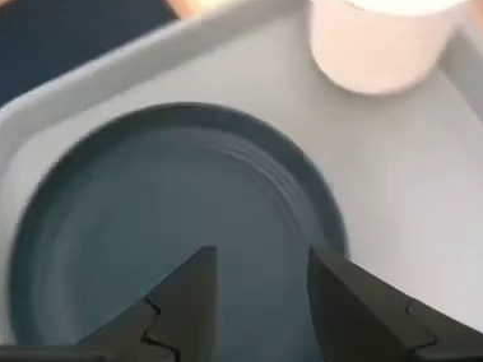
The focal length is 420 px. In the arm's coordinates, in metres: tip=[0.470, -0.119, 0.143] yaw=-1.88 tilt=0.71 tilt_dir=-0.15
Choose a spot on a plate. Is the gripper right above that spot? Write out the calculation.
Plate: at (158, 213)
Where the gripper would land: (275, 302)
Error right in the picture ~ -0.071 m
Error up in the picture ~ 0.055 m
Picture right, in the arm's axes = (cos(yaw), sin(yaw)) = (cos(-1.88), sin(-1.88)) = (-0.304, -0.953)
Picture up, in the arm's axes = (-sin(yaw), cos(yaw)) = (0.953, -0.304)
Move = error right * picture right + error up * picture up = -0.071 * (-0.304, -0.953) + 0.055 * (0.953, -0.304) = (0.074, 0.051) m
Goal = tip + move = (0.470, -0.119) + (0.074, 0.051) = (0.544, -0.068) m
Distance to move = sqrt(0.074**2 + 0.051**2) = 0.090 m
Lined up (within 0.02 m)? 0.090 >= 0.02, so no
